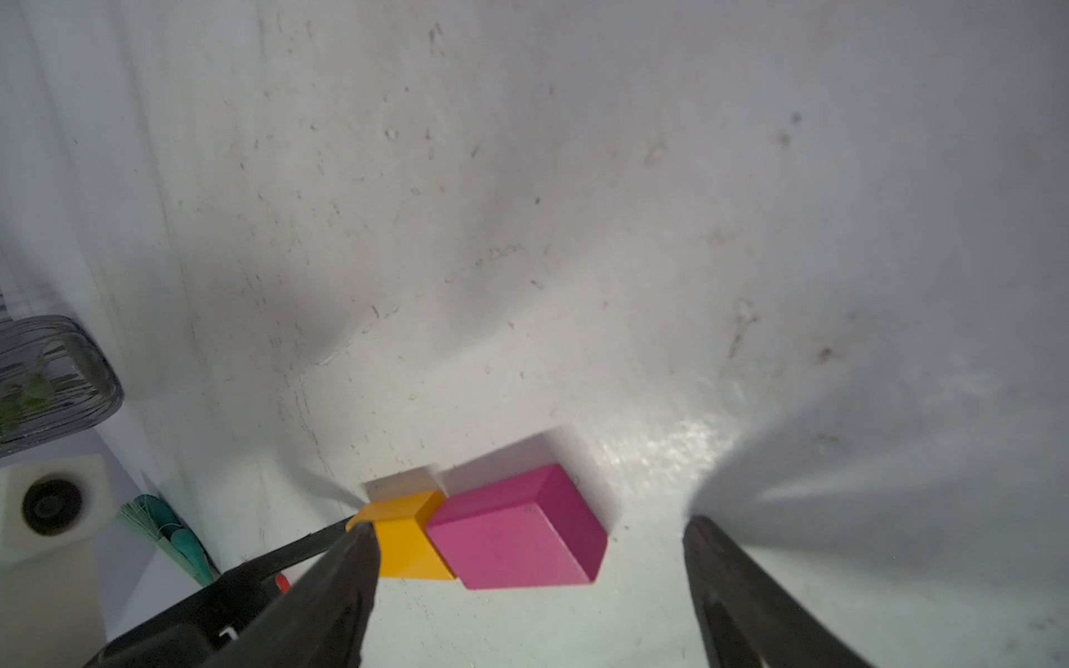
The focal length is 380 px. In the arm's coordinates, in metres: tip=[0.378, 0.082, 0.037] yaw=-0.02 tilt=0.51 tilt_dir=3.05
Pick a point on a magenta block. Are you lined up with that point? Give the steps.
Magenta block: pixel (518, 532)
Going straight down, the gripper lands at: (548, 509)
Error right in the image: about -0.009 m
Error up in the image: about -0.012 m
Image right, in the arm's axes = (cos(yaw), sin(yaw)) = (cos(-0.02), sin(-0.02)) = (1.000, -0.020)
Image up, in the arm's axes = (-sin(yaw), cos(yaw)) = (0.020, 1.000)
Move = error right * image right + error up * image up = -0.009 * (1.000, -0.020) + (-0.012) * (0.020, 1.000) = (-0.009, -0.012) m
Target = tip + move = (0.378, 0.082) + (-0.009, -0.012) = (0.369, 0.070) m
Length of the move = sqrt((-0.009)^2 + (-0.012)^2) = 0.015 m
Lined up (within 0.02 m)? 0.015 < 0.02, so yes
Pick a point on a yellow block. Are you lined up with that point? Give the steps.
Yellow block: pixel (398, 518)
Going straight down, the gripper lands at: (548, 509)
Error right in the image: about -0.062 m
Error up in the image: about -0.037 m
Image right, in the arm's axes = (cos(yaw), sin(yaw)) = (cos(-0.02), sin(-0.02)) = (1.000, -0.020)
Image up, in the arm's axes = (-sin(yaw), cos(yaw)) = (0.020, 1.000)
Move = error right * image right + error up * image up = -0.062 * (1.000, -0.020) + (-0.037) * (0.020, 1.000) = (-0.063, -0.036) m
Target = tip + move = (0.378, 0.082) + (-0.063, -0.036) = (0.315, 0.046) m
Length of the move = sqrt((-0.063)^2 + (-0.036)^2) = 0.073 m
Lined up (within 0.02 m)? 0.073 >= 0.02, so no
